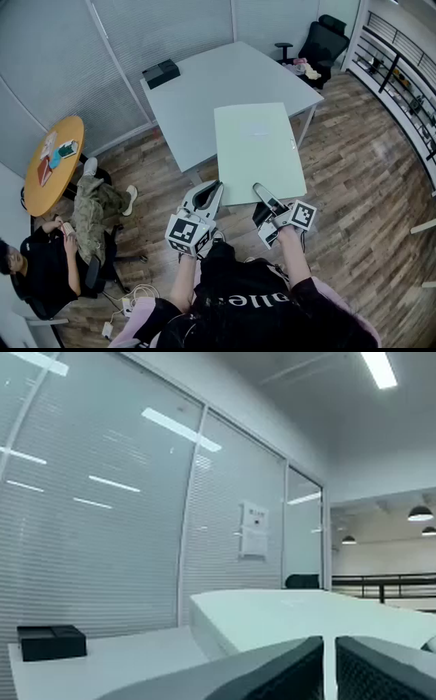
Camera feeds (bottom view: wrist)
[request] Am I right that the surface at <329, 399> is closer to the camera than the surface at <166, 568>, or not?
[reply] Nope.
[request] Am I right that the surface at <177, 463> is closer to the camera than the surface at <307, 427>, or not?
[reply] Yep.
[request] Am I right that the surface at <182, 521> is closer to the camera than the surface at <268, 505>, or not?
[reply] Yep.
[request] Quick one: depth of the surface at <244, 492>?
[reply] About 1.96 meters from the camera.
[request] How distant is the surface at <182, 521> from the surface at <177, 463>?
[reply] About 0.38 meters.
